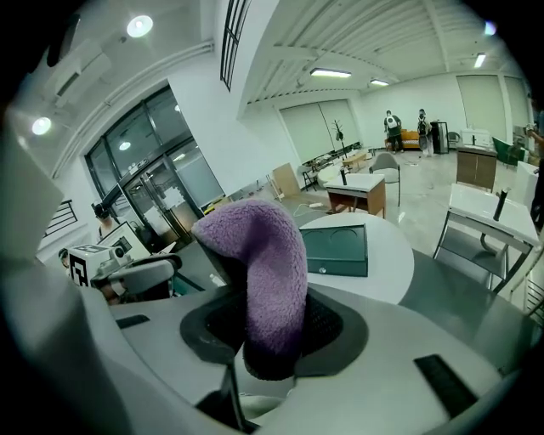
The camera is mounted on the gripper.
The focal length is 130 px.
how far apart the box near (333,249) and the cloth near (264,264)

0.32 meters

Could you estimate how far the cloth near (264,264) is from the camera?

0.08 meters

Looking at this photo, what's the depth of the surface at (203,275)?

1.78 meters

Please tell me the depth of the box near (333,249) as seen from the camera.

0.34 meters

How far is it from the surface at (237,124) over to the surface at (203,275)?

3.51 meters

Which sits in front relative to the camera, the surface at (286,243) or the surface at (240,170)?

the surface at (286,243)

Depth-wise, which is further back, the surface at (237,124) or the surface at (265,324)?

the surface at (237,124)

I'd like the distance from the camera to the surface at (239,121).

2.81 meters

